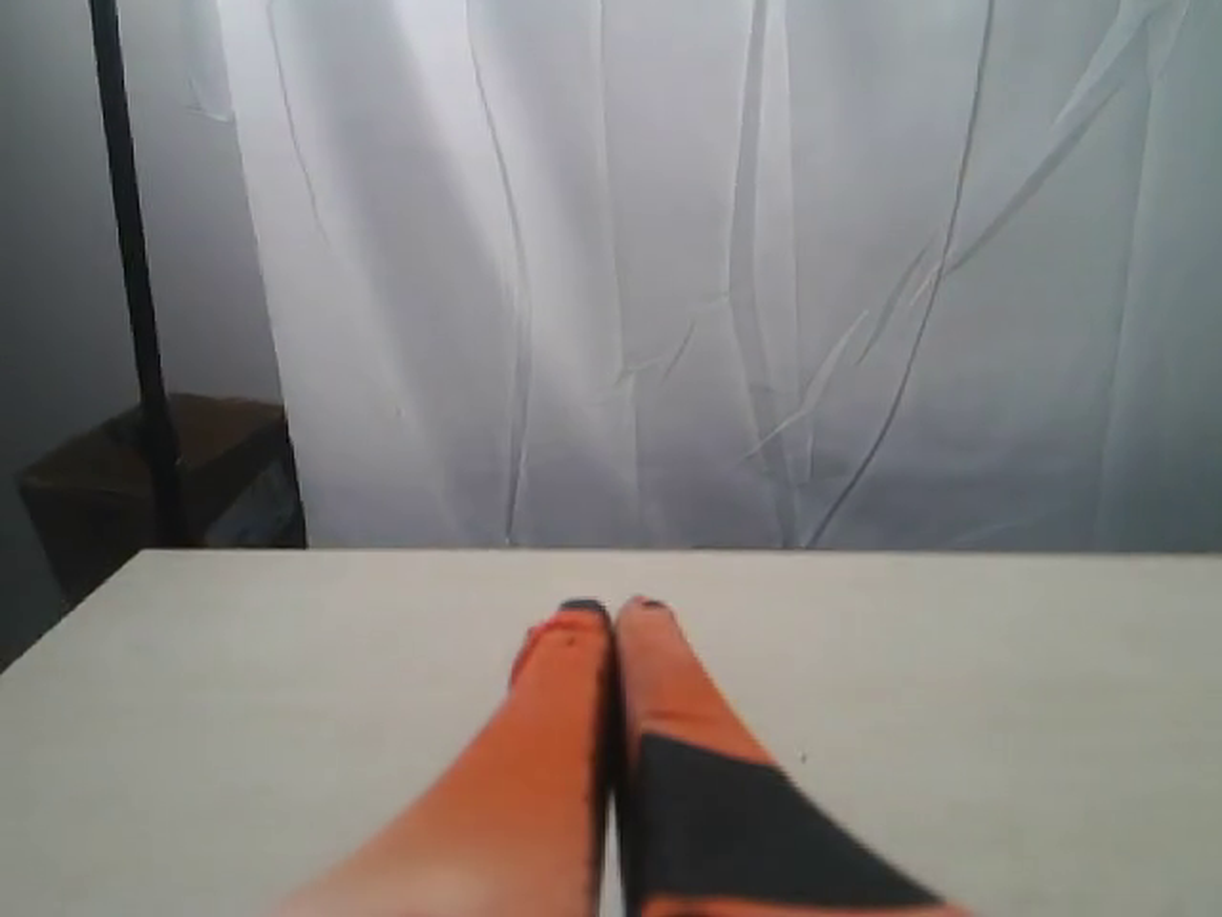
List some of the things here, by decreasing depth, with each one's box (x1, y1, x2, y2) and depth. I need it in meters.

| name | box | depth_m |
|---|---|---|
| brown cardboard box | [19, 395, 306, 604] | 0.873 |
| black metal pole | [90, 0, 191, 546] | 0.855 |
| white plastic curtain | [218, 0, 1222, 550] | 0.784 |

